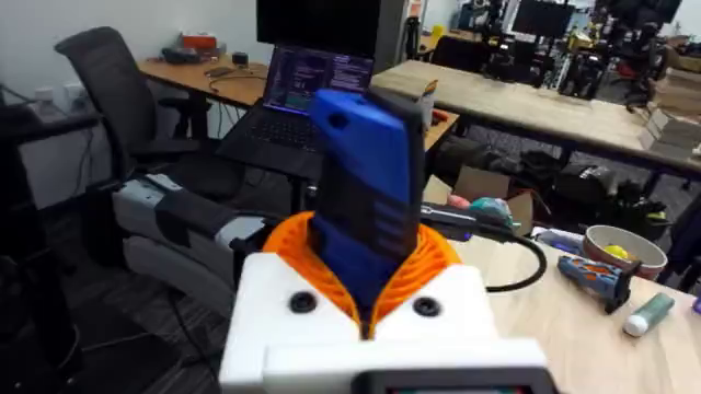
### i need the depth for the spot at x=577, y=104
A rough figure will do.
It's 243 centimetres away.

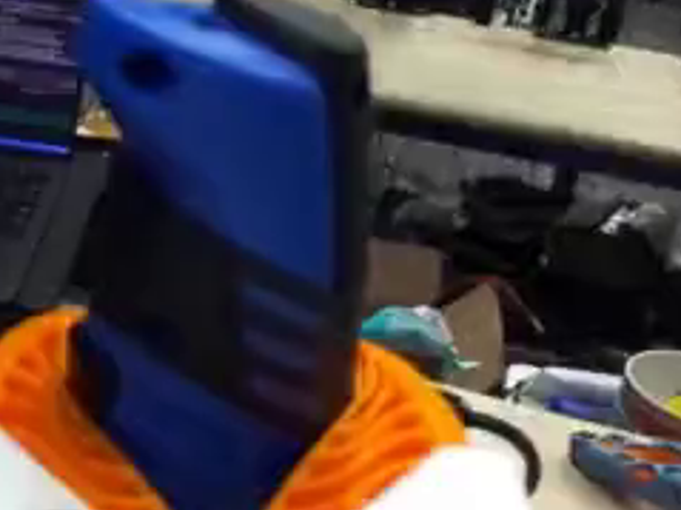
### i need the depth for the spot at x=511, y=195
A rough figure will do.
It's 298 centimetres away.

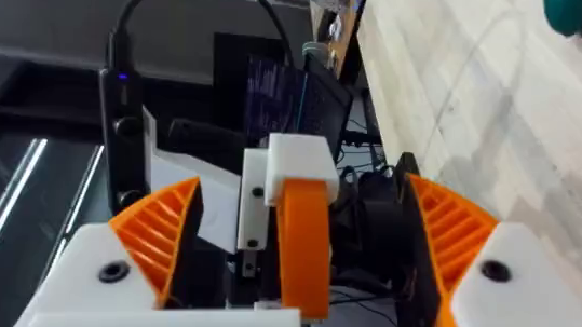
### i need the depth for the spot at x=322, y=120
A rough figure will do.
It's 104 centimetres away.

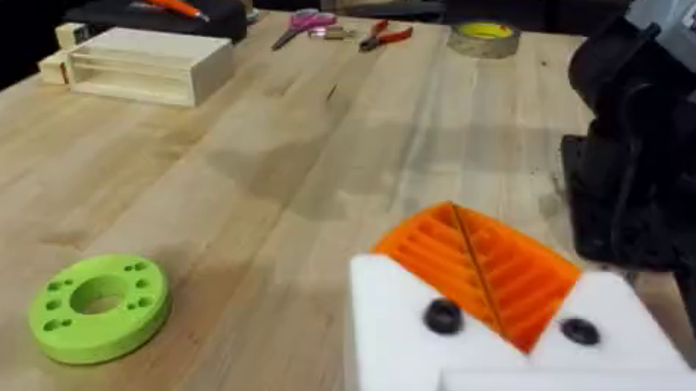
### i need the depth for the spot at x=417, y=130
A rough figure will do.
It's 61 centimetres away.

